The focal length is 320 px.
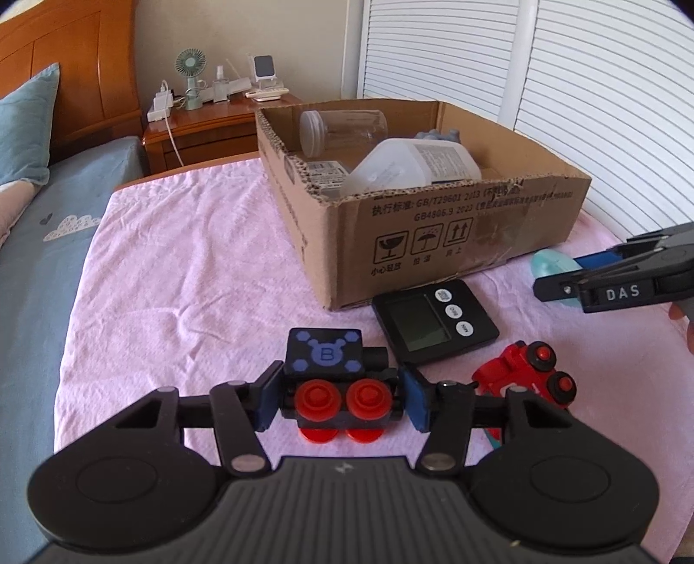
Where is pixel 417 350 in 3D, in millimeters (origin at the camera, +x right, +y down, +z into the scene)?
(40, 32, 172)

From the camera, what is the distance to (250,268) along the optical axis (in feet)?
0.727

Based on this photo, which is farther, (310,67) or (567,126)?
(310,67)

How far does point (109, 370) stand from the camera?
15.4cm

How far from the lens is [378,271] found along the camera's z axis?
183 mm

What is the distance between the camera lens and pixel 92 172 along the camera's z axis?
0.553m

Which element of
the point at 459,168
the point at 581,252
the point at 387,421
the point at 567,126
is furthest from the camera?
the point at 567,126

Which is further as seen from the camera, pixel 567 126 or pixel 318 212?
pixel 567 126

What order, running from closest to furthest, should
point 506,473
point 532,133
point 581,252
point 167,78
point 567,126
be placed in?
point 506,473 → point 581,252 → point 567,126 → point 532,133 → point 167,78

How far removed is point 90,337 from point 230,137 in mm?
750

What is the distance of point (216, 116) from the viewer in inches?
28.94

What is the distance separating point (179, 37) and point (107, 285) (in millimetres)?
1089

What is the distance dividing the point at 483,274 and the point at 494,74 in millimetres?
657

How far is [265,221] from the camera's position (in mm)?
264

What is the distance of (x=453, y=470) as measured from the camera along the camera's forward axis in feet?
0.186

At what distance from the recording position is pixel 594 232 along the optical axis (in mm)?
295

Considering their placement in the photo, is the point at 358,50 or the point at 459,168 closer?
the point at 459,168

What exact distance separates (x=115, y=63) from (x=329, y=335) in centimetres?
104.4

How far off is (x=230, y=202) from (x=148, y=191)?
0.391 ft

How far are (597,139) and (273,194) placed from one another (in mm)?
571

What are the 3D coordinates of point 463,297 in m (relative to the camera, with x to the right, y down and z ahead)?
(0.078, 0.004, 0.200)

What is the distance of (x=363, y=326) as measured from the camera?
0.624 feet

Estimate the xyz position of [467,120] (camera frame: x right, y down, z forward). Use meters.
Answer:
(0.155, -0.213, 0.341)
